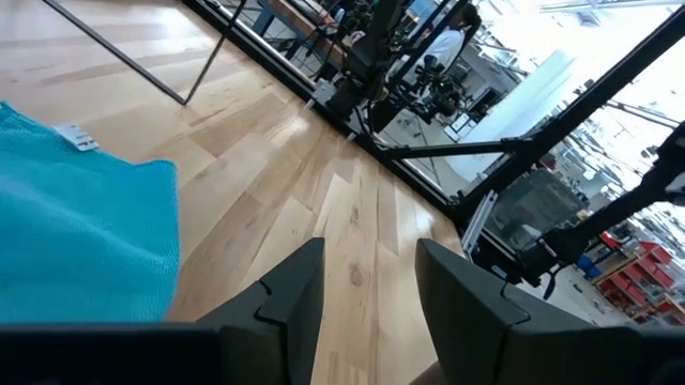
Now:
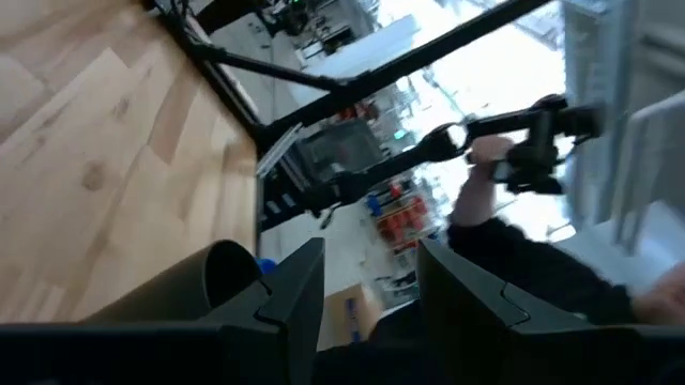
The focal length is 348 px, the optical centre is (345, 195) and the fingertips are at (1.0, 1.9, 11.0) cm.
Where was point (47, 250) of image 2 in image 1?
[347, 339]
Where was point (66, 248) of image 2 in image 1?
[357, 336]
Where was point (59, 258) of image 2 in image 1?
[356, 345]
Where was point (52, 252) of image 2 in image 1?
[351, 341]
